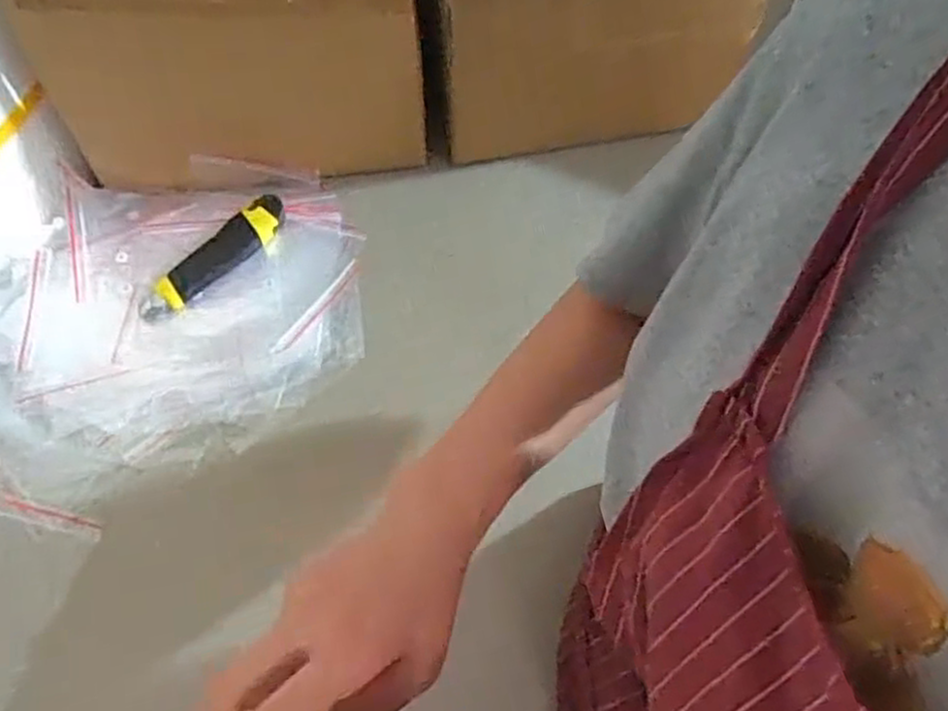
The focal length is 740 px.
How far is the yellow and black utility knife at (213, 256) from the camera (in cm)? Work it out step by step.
Edges: (143, 316), (283, 204)
Actual size parallel to the image plane ≈ 15.9 cm
Apparent size = sqrt((283 - 143)^2 + (316 - 204)^2) = 179 px
Depth = focal length * actual size / apparent size = 740 * 15.9 / 179 = 65.7 cm
